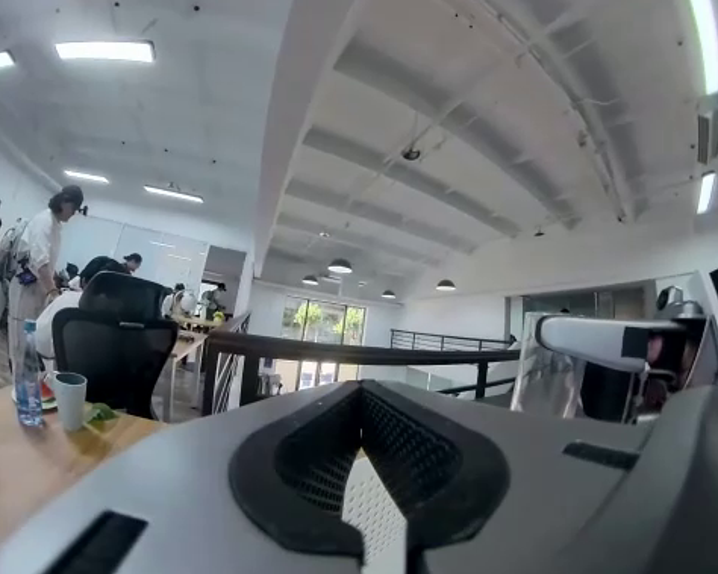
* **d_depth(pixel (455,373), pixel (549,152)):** 3.91m
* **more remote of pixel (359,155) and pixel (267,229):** pixel (359,155)
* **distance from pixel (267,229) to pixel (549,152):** 4.03m
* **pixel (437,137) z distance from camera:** 2.63m
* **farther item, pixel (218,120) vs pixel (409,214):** pixel (409,214)
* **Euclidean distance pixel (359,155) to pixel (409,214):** 2.13m
